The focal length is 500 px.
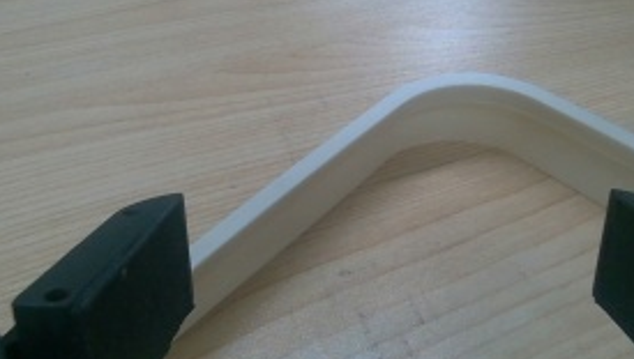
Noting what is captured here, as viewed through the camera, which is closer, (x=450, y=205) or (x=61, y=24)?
(x=450, y=205)

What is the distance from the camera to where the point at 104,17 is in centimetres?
24.9

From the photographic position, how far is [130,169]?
0.187 meters

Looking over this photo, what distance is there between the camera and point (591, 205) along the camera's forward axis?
0.172 metres

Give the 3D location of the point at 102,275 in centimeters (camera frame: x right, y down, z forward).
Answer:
(-2.9, 1.3, 7.0)

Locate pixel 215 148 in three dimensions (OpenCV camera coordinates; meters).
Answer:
(-0.038, -0.012, 0.193)

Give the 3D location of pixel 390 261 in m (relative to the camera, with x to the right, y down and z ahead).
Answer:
(0.024, 0.026, 0.160)

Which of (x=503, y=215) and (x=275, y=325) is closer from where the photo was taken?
(x=275, y=325)

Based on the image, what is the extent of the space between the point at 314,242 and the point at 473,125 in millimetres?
74

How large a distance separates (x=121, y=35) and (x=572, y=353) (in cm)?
22.6

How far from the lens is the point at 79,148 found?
0.194m

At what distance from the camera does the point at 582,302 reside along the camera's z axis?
14.9 centimetres

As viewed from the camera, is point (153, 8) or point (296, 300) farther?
point (153, 8)

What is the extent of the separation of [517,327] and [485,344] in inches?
0.46

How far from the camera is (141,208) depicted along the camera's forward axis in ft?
0.298

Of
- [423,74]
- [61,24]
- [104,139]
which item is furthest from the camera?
[61,24]

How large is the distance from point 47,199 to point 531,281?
0.166 metres

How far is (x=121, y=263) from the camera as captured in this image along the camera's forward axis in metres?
0.073

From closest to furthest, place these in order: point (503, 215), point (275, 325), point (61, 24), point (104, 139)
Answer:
1. point (275, 325)
2. point (503, 215)
3. point (104, 139)
4. point (61, 24)

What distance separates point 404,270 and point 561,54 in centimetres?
13.9

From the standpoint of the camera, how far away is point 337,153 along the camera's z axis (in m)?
0.146

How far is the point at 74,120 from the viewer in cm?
20.4

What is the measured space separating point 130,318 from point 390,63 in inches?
6.95
